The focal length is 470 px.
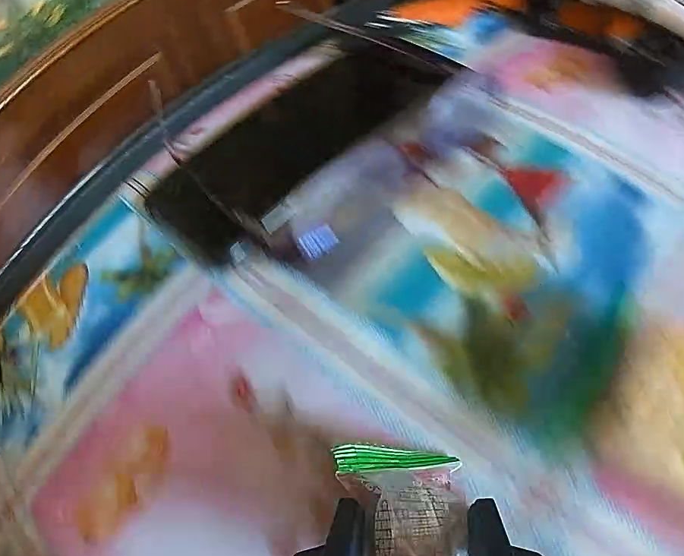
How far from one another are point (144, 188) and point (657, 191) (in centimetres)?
23.9

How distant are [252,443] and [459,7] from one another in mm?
291

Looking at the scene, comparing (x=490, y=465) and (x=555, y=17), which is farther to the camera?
(x=555, y=17)

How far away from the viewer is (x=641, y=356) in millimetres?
103

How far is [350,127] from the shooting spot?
0.201 metres

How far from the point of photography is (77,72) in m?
0.740

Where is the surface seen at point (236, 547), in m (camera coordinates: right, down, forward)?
(-0.033, 0.075, 0.117)

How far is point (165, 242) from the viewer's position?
0.199 m

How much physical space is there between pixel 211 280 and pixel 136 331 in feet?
0.120

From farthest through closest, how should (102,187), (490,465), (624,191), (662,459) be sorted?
(102,187), (624,191), (490,465), (662,459)

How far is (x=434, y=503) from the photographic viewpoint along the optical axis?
10.9cm

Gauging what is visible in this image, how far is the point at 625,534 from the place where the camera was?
0.307 ft

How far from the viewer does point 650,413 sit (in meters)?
0.094

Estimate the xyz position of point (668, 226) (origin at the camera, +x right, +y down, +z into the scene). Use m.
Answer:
(0.124, -0.028, 0.150)

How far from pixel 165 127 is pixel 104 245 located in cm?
8.5

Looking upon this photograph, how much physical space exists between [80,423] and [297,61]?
22.5 cm

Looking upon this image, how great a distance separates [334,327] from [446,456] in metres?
0.056

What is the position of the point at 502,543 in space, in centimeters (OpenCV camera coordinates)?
(3.5, 5.8, 8.7)

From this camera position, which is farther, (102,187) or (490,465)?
(102,187)

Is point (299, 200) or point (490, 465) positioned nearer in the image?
point (490, 465)

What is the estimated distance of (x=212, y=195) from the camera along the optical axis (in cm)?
18.7

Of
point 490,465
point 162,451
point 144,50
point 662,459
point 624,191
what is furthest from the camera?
point 144,50

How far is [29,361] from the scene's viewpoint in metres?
0.182
